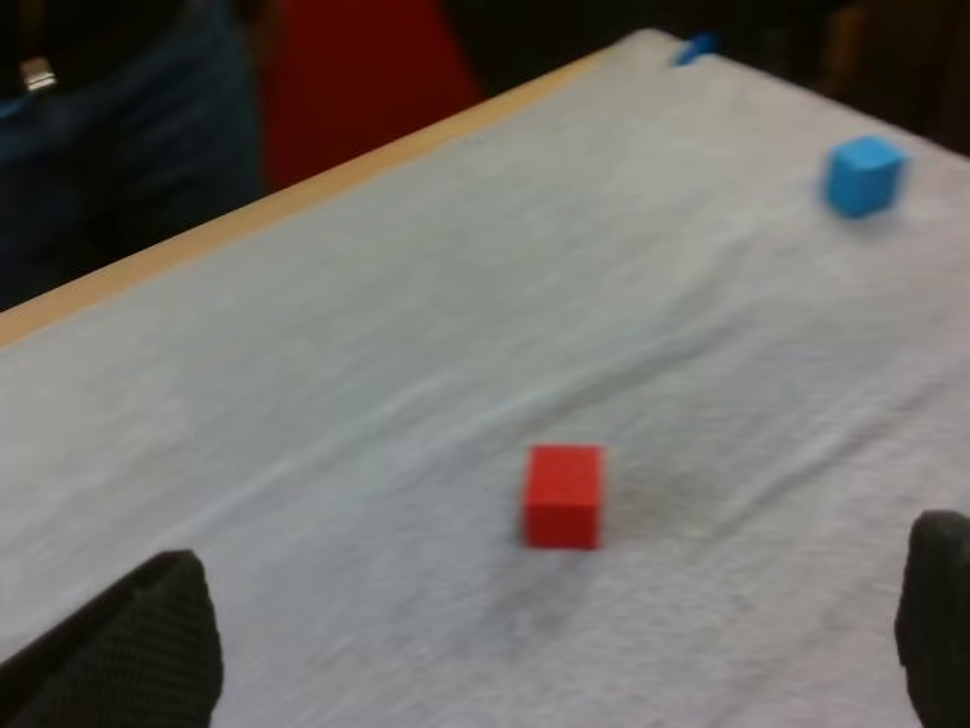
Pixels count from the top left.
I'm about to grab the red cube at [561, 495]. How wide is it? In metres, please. 0.039 m.
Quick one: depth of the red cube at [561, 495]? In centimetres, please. 46.6 cm.
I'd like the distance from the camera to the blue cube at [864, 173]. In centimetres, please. 65.1 cm.
